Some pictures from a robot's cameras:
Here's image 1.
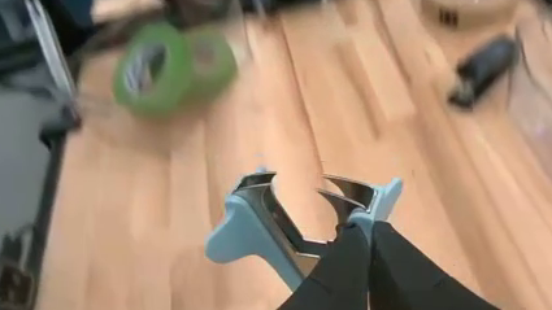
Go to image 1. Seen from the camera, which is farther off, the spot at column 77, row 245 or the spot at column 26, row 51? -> The spot at column 26, row 51
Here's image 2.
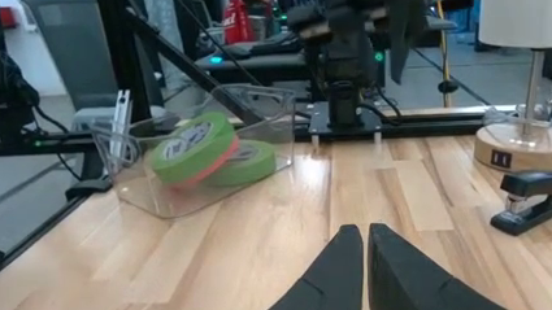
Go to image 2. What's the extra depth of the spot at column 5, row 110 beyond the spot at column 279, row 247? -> 36.3 centimeters
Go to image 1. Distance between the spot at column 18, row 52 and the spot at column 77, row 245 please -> 43.1 centimeters
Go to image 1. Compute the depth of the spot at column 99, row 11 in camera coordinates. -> 81.7 centimeters
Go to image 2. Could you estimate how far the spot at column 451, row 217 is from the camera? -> 45.2 centimeters
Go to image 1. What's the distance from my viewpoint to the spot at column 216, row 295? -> 42.8 centimeters
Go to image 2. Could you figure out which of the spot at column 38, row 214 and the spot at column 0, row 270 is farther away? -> The spot at column 38, row 214
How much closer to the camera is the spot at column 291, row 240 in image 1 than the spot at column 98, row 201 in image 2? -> 46.0 centimeters
